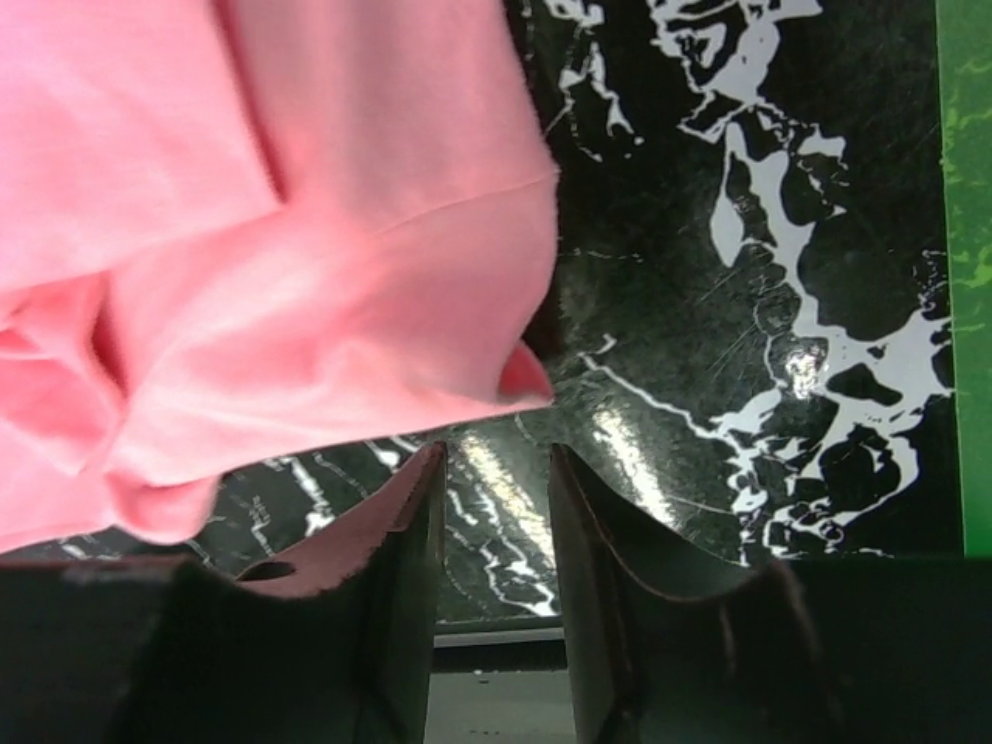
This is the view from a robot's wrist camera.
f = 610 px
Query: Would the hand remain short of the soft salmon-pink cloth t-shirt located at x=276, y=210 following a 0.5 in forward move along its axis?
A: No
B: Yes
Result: B
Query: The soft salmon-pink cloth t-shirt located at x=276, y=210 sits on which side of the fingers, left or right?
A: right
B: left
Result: B
